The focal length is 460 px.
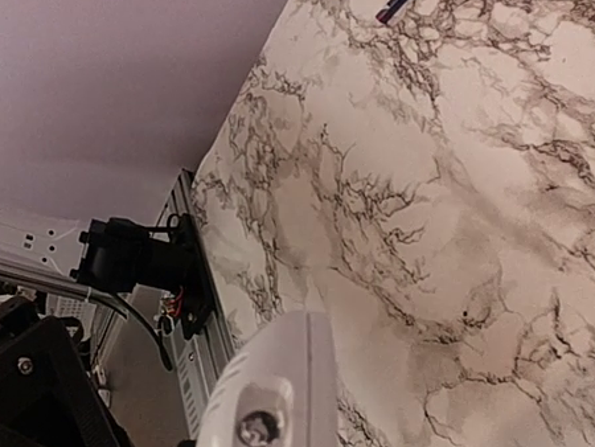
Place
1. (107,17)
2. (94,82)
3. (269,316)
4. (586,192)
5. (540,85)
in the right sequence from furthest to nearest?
(94,82)
(107,17)
(269,316)
(540,85)
(586,192)

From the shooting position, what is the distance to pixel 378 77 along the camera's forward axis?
0.370 meters

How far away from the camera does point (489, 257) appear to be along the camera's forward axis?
24.2cm

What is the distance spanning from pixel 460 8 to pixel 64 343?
1.091 ft

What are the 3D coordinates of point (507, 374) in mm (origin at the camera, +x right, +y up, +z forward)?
(110, -77, 212)

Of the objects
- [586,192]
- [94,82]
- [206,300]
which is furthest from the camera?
[94,82]

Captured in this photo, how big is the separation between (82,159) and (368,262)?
1.758 feet

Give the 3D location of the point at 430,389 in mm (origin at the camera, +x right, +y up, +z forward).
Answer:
(79, -96, 248)

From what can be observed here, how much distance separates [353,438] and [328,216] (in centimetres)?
17.8

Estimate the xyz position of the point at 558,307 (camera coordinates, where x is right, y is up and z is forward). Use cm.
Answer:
(13.0, -4.0, 19.9)

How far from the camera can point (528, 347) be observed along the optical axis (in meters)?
0.207

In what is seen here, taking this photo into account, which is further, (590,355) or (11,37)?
(11,37)

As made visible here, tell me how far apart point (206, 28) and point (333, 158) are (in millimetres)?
357

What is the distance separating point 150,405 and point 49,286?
31.2 centimetres

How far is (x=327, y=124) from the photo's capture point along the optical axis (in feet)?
1.368

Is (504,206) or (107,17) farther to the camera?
(107,17)

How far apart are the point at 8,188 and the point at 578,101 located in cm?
76.5

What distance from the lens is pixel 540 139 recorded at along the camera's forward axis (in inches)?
9.08

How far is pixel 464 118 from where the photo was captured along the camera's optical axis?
28.3cm

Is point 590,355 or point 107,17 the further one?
point 107,17

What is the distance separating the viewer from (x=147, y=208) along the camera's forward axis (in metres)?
0.756

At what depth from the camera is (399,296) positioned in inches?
11.45

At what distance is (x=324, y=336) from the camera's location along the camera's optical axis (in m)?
0.067
